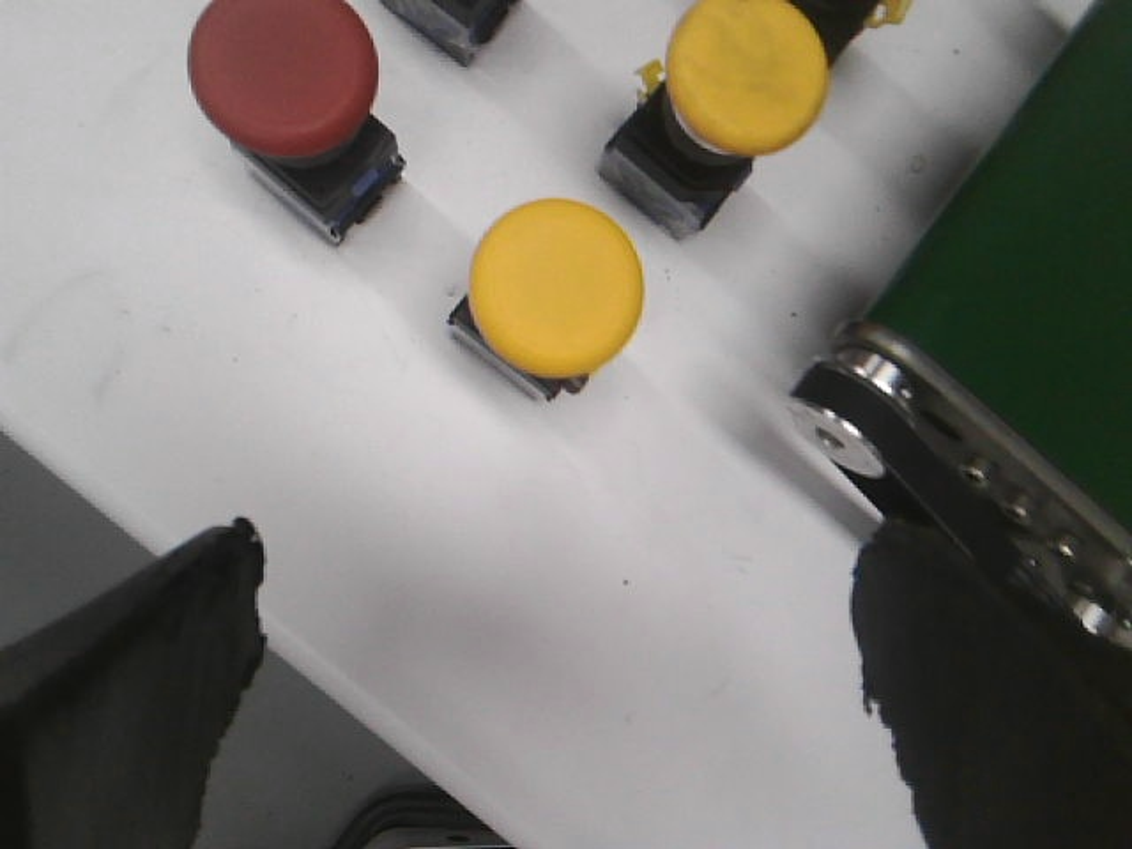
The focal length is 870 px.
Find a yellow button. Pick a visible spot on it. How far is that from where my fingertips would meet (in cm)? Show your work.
Where the fingertips would meet: at (565, 636), depth ≈ 11.6 cm
Yellow button: at (556, 292), depth ≈ 18.9 cm
Ahead = object depth - fingertip depth = 18.9 - 11.6 = 7.3 cm
Right of the fingertips ≈ -0.2 cm
Down from the fingertips ≈ -5.4 cm
Distance = sqrt(ahead^2 + right^2 + down^2) = sqrt(7.3^2 + (-0.2)^2 + (-5.4)^2) = 9.1 cm
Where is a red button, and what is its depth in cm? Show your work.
Location: (280, 69)
Edges: (190, 79), (375, 79)
Size in pixels = 375 - 190 = 185 px
Actual size ≈ 3.7 cm
Depth = focal length * actual size / size in pixels = 870 * 3.7 / 185 = 17.4 cm
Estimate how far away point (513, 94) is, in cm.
26.8
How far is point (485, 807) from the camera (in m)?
0.249
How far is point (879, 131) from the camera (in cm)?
28.6
